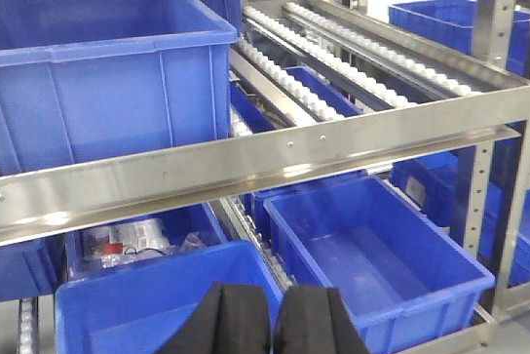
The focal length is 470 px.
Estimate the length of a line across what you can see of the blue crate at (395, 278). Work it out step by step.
Actual size: about 49.8 cm
Opposite edges: (307, 192), (450, 332)
Size in pixels = sqrt((450 - 307)^2 + (332 - 192)^2) = 200 px
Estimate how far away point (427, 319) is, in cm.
107.1
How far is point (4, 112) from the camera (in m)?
0.611
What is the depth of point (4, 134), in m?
0.625
